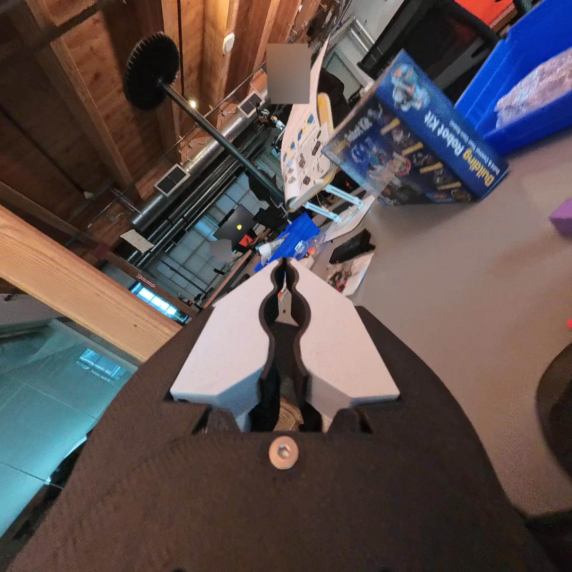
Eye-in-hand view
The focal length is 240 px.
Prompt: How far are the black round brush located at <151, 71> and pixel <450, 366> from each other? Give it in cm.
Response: Estimated: 186.8cm.

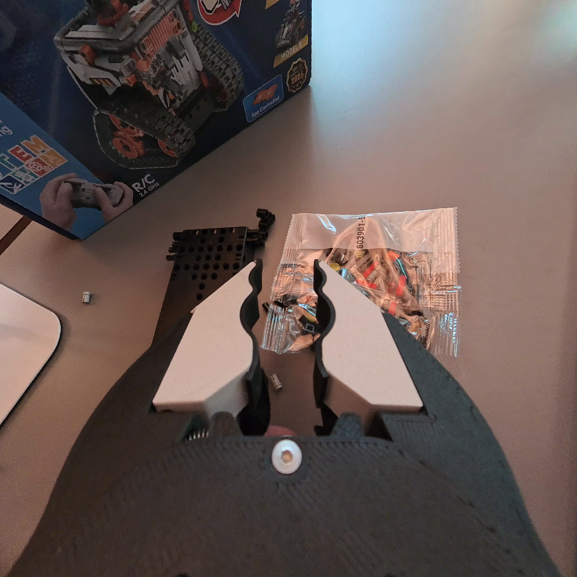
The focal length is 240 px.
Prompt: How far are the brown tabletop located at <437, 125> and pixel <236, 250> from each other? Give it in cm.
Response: Estimated: 22.7cm.

